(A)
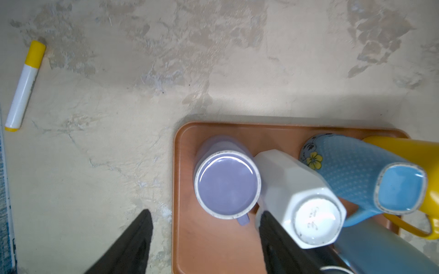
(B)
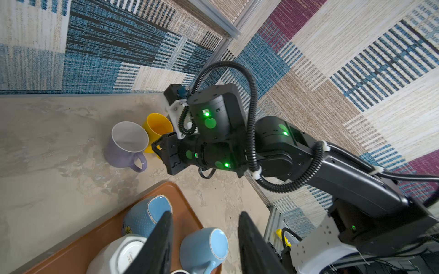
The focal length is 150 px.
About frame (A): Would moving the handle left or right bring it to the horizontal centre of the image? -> Left
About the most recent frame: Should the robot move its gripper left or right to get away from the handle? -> Right
